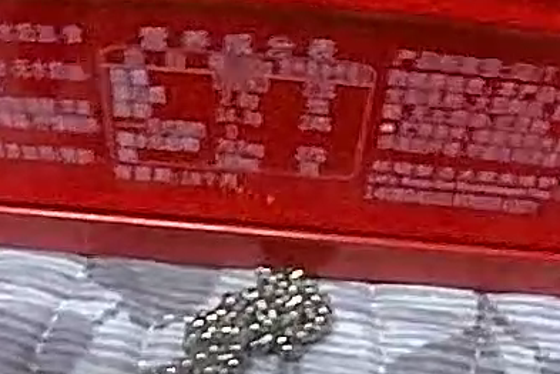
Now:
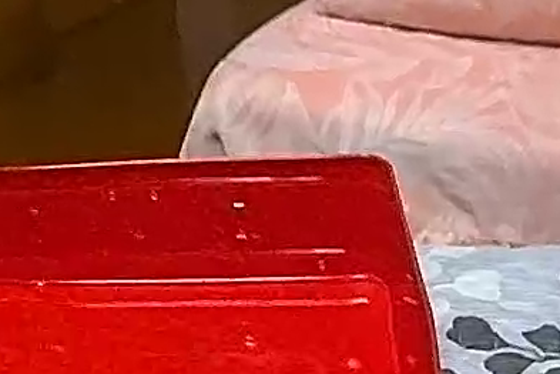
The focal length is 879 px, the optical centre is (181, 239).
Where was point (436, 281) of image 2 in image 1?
out of view
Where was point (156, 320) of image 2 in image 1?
out of view
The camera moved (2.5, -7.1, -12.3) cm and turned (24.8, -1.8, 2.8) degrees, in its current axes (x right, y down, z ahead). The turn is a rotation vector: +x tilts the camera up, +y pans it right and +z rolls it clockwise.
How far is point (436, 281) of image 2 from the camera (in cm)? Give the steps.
Match in image 1: out of view, so can't triangulate
Estimated depth ≈ 42.0 cm
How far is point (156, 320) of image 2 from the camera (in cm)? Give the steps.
Match in image 1: out of view, so can't triangulate
Estimated depth ≈ 41.8 cm
